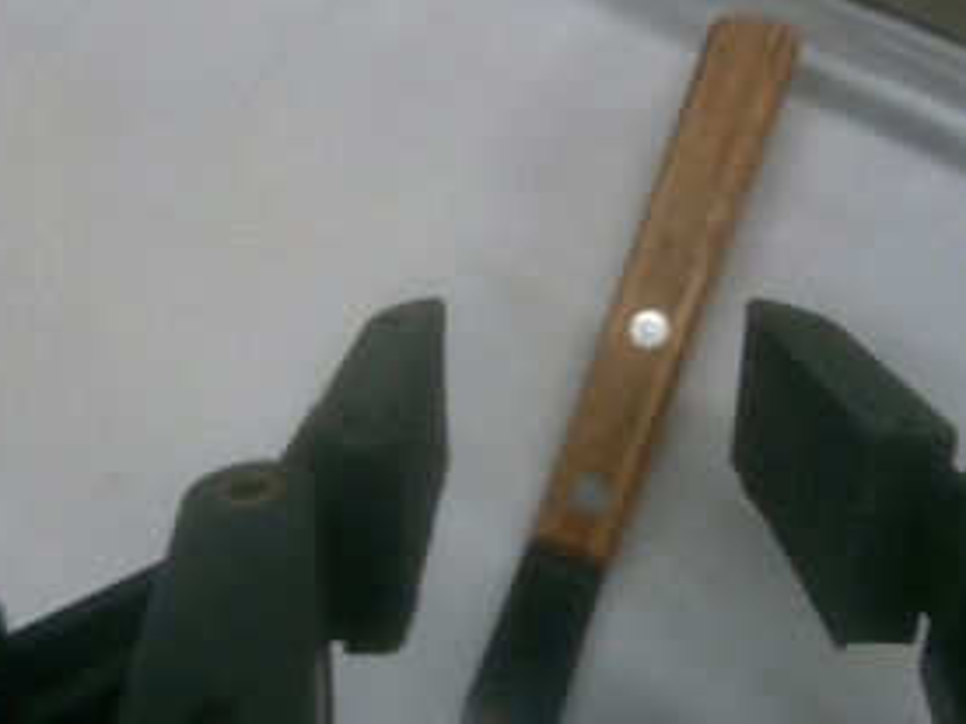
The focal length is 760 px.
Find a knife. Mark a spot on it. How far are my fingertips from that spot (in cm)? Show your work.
Where the fingertips would meet: at (584, 349), depth: about 11.2 cm
Knife: at (743, 71), depth: about 13.4 cm
Ahead = object depth - fingertip depth = 13.4 - 11.2 = 2.2 cm
Right of the fingertips: about 3.0 cm
Down from the fingertips: about -4.8 cm
Distance = sqrt(ahead^2 + right^2 + down^2) = sqrt(2.2^2 + 3.0^2 + (-4.8)^2) = 6.1 cm
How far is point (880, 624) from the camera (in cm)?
7.3
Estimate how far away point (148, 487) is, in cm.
13.2
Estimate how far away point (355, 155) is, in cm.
15.2
